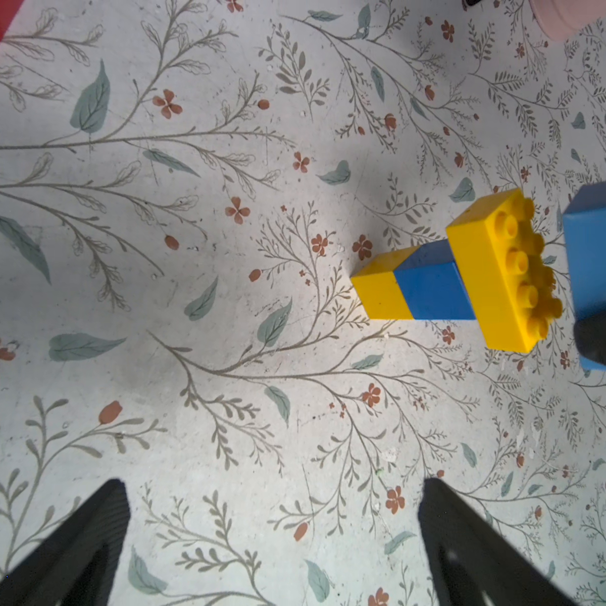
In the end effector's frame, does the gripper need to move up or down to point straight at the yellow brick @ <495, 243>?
up
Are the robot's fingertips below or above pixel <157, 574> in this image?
above
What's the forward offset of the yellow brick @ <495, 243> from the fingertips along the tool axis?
74mm
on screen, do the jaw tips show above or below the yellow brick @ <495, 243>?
below
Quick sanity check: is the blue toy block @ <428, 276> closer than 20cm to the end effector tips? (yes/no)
yes
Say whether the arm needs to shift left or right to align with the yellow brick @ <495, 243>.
right
